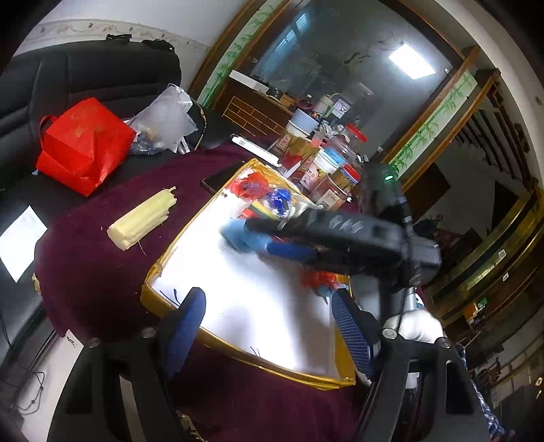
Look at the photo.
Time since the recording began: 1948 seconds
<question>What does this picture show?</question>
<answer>A robot arm reaches over a cluttered table where a large tray holds several small items, with a dark sofa and bags nearby.</answer>
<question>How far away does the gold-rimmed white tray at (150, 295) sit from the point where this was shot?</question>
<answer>around 5in</answer>
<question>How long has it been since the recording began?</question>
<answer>It has been 1948 seconds since the recording began.</answer>
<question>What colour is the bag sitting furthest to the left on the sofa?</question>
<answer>Bright red</answer>
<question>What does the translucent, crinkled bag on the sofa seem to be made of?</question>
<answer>Thin plastic</answer>
